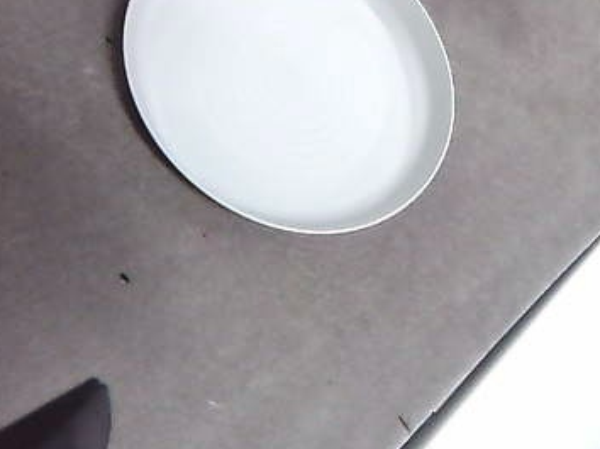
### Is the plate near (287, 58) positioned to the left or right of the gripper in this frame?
Left

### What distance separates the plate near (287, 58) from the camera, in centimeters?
43.0 cm

